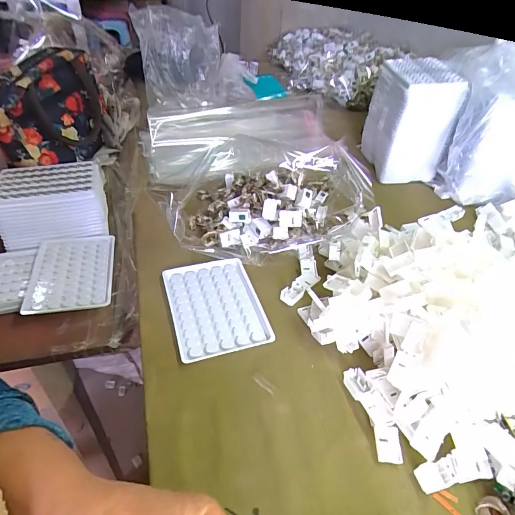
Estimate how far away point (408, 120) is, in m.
0.580
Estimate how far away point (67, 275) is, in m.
0.467
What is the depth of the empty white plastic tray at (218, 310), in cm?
41.7
